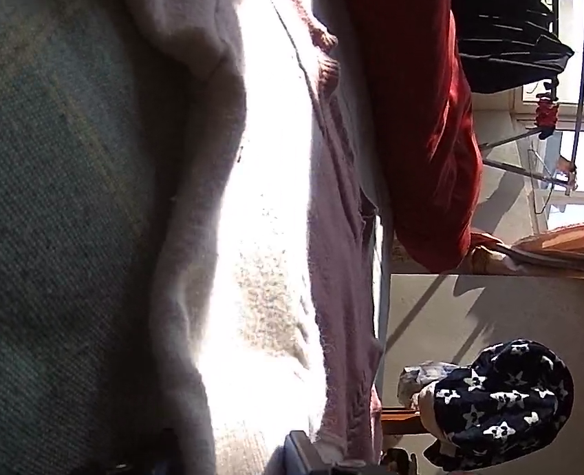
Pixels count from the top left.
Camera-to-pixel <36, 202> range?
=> Around 10.7 cm.
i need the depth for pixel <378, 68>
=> Looks like 66.0 cm.
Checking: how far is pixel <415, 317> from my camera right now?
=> Maybe 195.8 cm.
